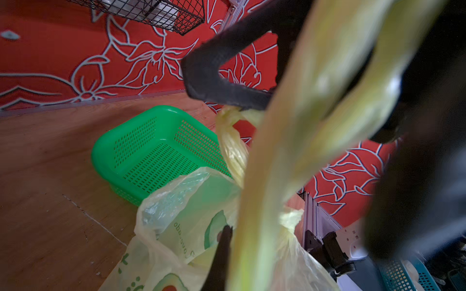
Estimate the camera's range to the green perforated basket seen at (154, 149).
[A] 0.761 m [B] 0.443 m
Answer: B
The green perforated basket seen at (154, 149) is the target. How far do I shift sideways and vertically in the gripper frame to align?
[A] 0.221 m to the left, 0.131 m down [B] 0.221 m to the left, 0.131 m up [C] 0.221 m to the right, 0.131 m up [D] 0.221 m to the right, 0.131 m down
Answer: A
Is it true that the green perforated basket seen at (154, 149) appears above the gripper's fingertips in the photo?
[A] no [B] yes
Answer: B
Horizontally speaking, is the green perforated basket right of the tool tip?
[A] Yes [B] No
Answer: B
